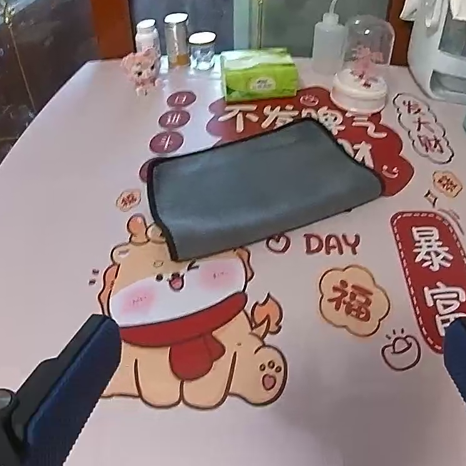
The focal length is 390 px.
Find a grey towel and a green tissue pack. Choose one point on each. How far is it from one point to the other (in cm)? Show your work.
Grey towel: pixel (254, 186), depth ≈ 51.0 cm
Green tissue pack: pixel (258, 74), depth ≈ 65.3 cm
Gap in the image plane ≈ 20.8 cm
Depth gap = 65.3 − 51.0 = 14.3 cm
Total distance = √(gap in the image plane² + depth gap²) = √(20.8² + 14.3²) = 25.2 cm
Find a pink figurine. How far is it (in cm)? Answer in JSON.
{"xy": [142, 71], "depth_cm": 67.0}
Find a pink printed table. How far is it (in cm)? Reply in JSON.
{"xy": [343, 442], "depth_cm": 30.7}
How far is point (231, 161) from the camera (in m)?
0.552
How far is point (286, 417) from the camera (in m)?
0.324
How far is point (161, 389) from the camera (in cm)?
33.4
